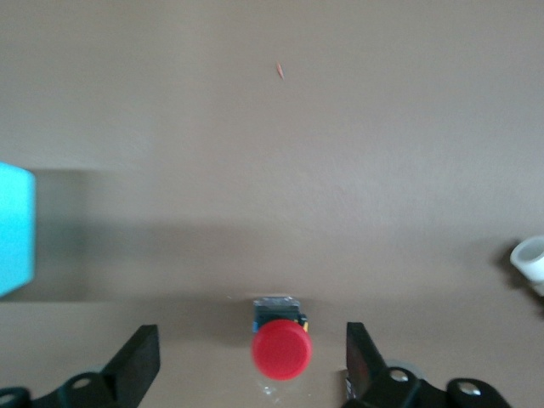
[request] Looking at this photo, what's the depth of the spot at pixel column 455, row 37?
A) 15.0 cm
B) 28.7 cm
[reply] B
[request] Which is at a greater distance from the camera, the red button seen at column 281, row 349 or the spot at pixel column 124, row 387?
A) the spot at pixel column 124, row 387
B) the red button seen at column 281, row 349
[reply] B
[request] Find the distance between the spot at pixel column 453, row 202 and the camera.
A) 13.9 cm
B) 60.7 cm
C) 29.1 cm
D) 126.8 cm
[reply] C
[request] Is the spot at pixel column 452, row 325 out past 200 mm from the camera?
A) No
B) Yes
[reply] B
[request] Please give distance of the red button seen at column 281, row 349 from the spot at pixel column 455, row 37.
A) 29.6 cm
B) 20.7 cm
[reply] A
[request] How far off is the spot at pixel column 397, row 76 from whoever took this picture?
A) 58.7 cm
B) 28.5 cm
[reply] B
